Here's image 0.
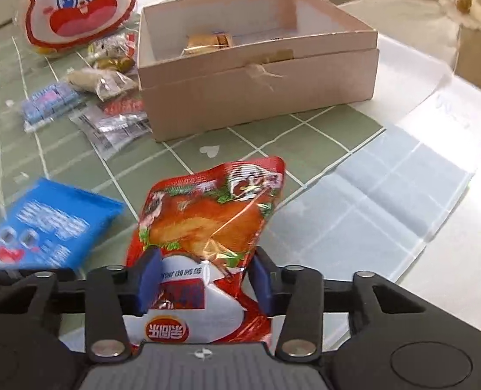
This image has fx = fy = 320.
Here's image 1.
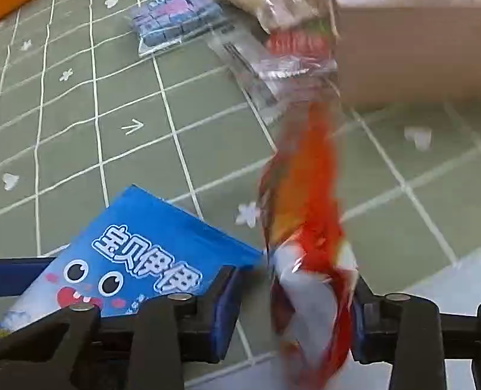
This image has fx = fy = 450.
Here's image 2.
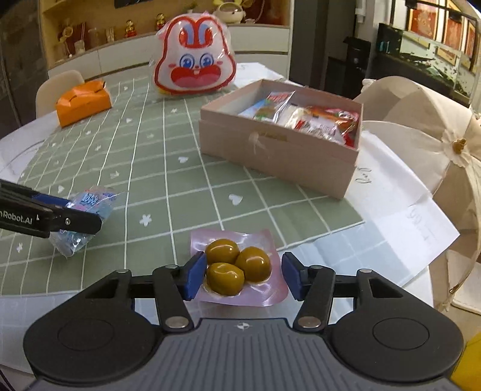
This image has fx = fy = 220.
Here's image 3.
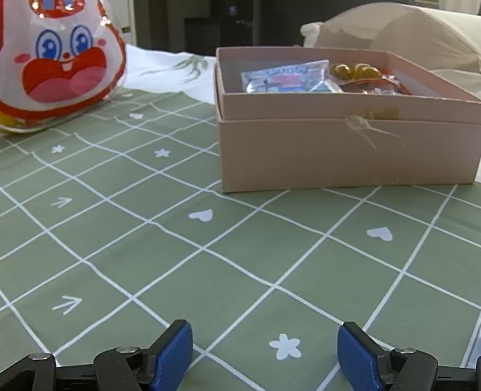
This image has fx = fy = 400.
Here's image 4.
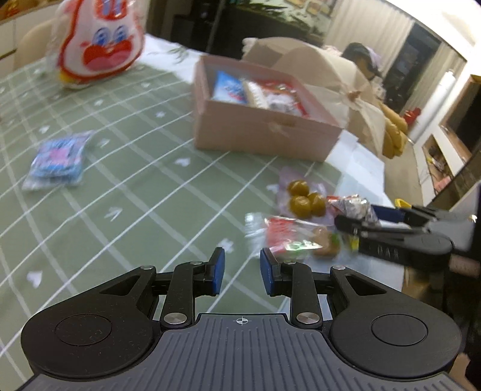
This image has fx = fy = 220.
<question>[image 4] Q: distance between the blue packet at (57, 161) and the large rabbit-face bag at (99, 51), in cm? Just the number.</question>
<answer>23.8</answer>
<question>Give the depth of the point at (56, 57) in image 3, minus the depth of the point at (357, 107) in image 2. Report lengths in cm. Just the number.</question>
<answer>6.7</answer>
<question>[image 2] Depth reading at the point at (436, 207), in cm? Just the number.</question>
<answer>23.2</answer>
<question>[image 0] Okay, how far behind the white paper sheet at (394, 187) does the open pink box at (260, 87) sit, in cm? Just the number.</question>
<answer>3.3</answer>
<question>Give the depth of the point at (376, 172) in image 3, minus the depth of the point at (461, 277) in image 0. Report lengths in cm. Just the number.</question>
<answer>10.8</answer>
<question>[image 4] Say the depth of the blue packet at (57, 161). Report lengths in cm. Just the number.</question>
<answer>17.9</answer>
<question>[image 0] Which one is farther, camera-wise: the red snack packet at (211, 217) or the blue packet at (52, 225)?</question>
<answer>blue packet</answer>
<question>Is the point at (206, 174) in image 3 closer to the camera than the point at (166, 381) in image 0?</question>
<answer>No.</answer>
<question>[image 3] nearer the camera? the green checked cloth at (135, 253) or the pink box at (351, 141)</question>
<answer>green checked cloth</answer>
